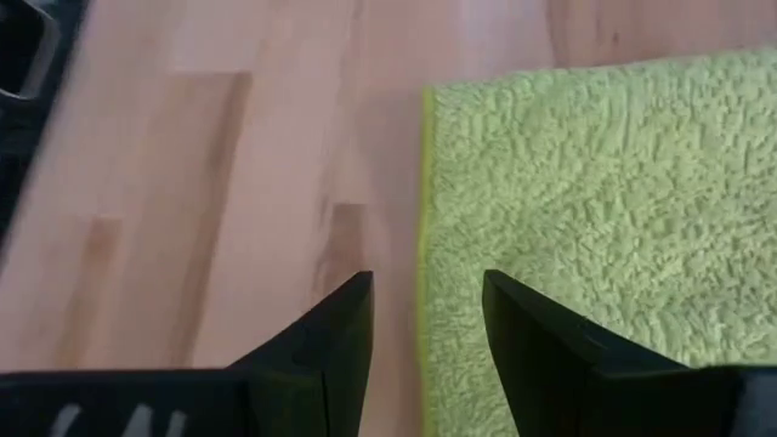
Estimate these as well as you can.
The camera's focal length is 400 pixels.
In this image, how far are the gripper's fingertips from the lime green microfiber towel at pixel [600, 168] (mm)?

Distance is 76 millimeters.

